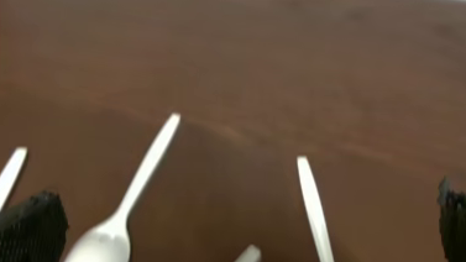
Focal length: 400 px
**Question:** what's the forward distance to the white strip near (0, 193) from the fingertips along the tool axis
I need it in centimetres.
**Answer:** About 13.6 cm along the axis.

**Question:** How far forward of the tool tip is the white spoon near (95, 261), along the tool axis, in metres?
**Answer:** 0.093 m from the fingertips.

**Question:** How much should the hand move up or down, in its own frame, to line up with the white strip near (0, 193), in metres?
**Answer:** It's 0.121 m down.

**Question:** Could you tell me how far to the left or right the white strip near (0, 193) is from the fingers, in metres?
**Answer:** Maybe 0.168 m to the left.

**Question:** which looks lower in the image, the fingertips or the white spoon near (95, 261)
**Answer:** The white spoon near (95, 261) is lower in the image.

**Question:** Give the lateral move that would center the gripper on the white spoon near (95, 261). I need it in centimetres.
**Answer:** Best guess: 9.1 cm to the left.

